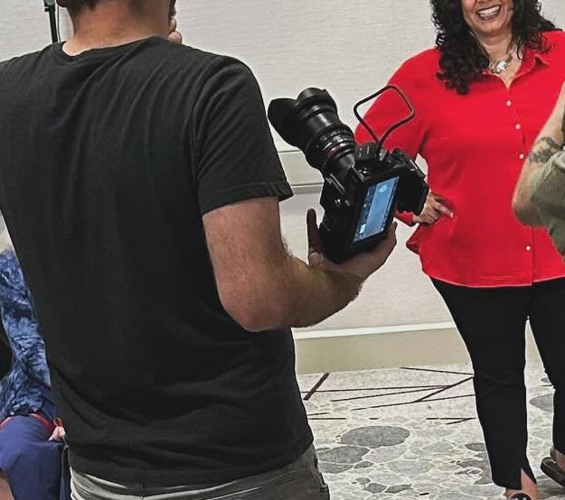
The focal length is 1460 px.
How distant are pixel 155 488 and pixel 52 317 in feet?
0.84

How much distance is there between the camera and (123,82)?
1741 millimetres

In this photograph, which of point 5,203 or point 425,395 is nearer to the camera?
point 5,203

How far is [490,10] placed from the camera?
3.68m

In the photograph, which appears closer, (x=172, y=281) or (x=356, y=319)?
(x=172, y=281)

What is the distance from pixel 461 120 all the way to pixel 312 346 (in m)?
1.76

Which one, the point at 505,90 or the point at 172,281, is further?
the point at 505,90

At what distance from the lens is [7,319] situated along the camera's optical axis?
3.65 m

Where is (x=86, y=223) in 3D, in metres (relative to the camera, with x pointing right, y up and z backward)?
(-0.24, 0.03, -1.80)

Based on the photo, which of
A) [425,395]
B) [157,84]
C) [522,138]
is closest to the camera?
[157,84]

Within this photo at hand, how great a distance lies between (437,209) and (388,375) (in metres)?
1.85

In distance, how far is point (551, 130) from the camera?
2.27 metres

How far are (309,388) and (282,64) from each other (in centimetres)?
114

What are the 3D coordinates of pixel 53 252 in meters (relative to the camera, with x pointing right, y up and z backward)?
(-0.28, 0.00, -1.84)

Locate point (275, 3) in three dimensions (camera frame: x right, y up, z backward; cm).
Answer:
(-3, 87, -508)

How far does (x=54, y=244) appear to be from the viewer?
72.3 inches

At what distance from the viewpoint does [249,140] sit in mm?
1685

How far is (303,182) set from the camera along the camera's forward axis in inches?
205

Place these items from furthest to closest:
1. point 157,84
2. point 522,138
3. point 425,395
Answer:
point 425,395
point 522,138
point 157,84

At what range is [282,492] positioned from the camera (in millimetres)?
1887

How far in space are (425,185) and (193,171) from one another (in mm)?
351

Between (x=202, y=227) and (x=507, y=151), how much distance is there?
203 centimetres

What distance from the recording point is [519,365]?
3723 millimetres
